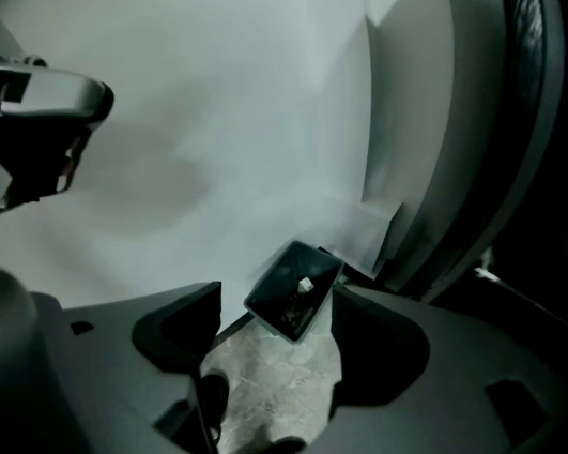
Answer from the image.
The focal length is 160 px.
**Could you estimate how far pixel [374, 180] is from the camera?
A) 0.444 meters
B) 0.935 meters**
A)

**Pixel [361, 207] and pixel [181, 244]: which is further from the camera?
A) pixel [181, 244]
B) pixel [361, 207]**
B)

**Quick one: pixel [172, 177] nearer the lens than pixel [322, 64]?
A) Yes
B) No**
A)

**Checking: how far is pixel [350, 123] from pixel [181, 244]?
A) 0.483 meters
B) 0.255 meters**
A)

